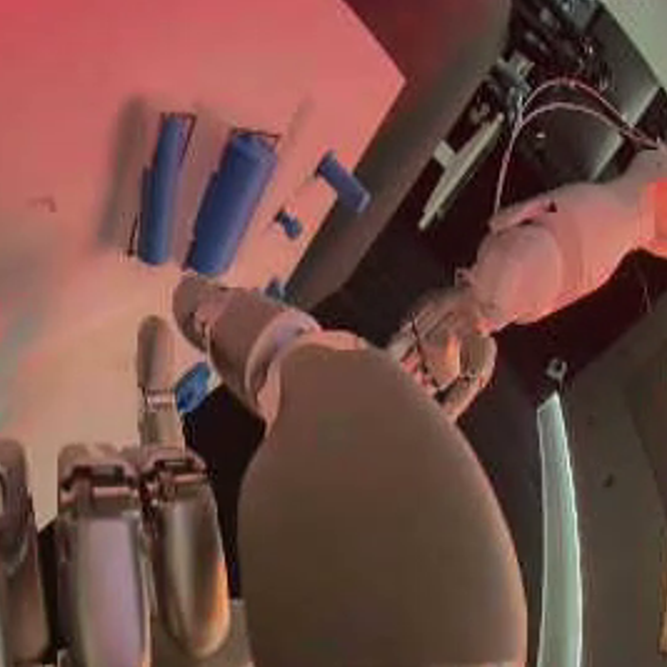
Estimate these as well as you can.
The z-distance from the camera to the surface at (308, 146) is twenty-three centimetres.
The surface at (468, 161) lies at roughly one hundred forty-three centimetres from the camera.
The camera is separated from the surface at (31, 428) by thirteen centimetres.
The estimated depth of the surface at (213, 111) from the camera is fourteen centimetres.
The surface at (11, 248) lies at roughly eight centimetres from the camera.
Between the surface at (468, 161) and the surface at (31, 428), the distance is one hundred sixty-five centimetres.
